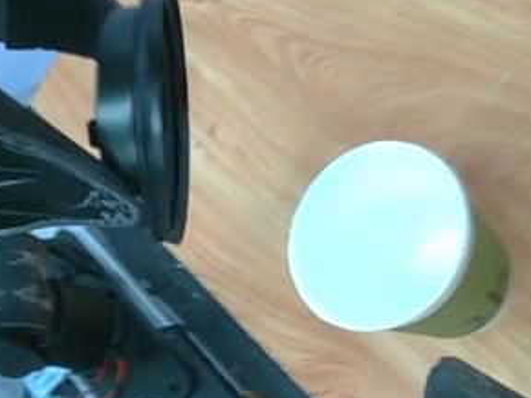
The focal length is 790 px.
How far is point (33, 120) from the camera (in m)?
0.231
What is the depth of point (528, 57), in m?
0.448
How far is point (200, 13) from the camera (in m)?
0.619
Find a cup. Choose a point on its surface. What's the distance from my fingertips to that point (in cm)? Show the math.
Where the fingertips would meet: pixel (196, 364), depth: about 14.9 cm
Cup: pixel (400, 263), depth: about 34.6 cm
Forward = object depth - fingertip depth = 34.6 - 14.9 = 19.7 cm
Right of the fingertips: about 8.2 cm
Down from the fingertips: about -2.0 cm
Straight-line distance = sqrt(forward^2 + right^2 + down^2) = sqrt(19.7^2 + 8.2^2 + (-2.0)^2) = 21.4 cm
